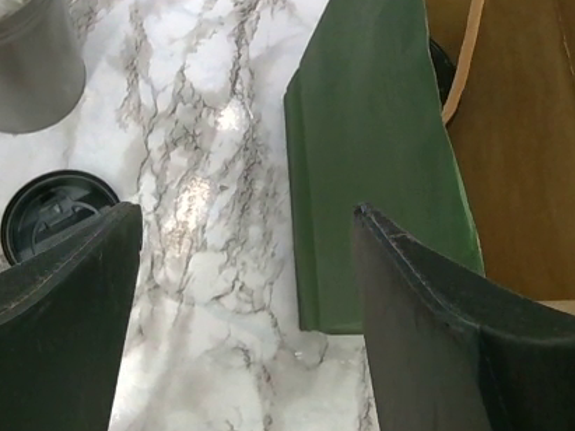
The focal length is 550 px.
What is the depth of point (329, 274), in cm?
35.7
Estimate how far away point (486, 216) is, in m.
0.361
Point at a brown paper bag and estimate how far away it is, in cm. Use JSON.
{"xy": [572, 139], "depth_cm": 29.5}
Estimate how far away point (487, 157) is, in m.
0.366
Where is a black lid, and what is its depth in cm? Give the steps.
Position in the image: (59, 202)
Edge pixels: (1, 236), (100, 180)
Size in the image = √((100 − 1)² + (236 − 180)²) = 114 px
Actual size ≈ 8.3 cm
Distance from the camera = focal length × actual size / size in the image = 550 × 8.3 / 114 = 40.0 cm
